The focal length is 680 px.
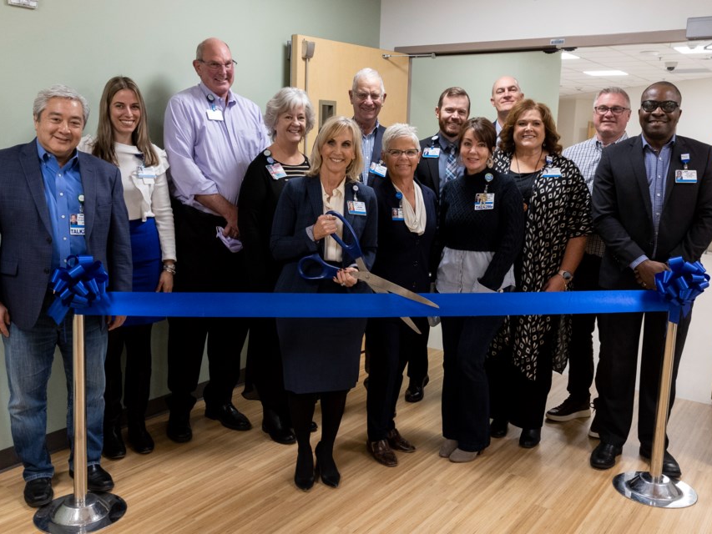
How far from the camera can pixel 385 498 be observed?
2971mm

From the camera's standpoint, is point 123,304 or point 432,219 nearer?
point 123,304

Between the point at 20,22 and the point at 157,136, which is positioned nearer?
the point at 20,22

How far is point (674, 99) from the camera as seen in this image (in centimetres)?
314

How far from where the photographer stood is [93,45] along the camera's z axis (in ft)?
10.9

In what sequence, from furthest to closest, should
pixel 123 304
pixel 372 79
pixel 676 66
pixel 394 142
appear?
pixel 676 66 > pixel 372 79 > pixel 394 142 > pixel 123 304

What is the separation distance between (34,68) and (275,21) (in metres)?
1.82

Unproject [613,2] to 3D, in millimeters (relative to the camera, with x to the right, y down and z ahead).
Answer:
(1664, -1710, 4405)

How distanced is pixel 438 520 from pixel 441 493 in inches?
9.4

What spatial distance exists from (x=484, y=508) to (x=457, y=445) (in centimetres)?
53

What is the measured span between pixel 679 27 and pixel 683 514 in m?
2.90

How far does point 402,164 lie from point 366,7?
2.64 m

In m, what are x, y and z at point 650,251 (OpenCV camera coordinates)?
(1.38, -0.07, 3.19)

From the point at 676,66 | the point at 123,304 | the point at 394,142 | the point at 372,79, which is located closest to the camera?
the point at 123,304

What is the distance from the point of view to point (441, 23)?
5.12 metres

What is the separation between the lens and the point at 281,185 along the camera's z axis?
325cm

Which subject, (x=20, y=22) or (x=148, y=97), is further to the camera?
(x=148, y=97)

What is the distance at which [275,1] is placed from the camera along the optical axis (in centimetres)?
441

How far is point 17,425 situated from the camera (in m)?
2.76

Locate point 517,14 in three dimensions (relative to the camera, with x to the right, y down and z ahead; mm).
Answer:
(1131, -1773, 4784)

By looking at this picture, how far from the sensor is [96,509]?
2.73m

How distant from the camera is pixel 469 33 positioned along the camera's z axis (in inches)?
197

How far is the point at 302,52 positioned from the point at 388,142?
169 centimetres
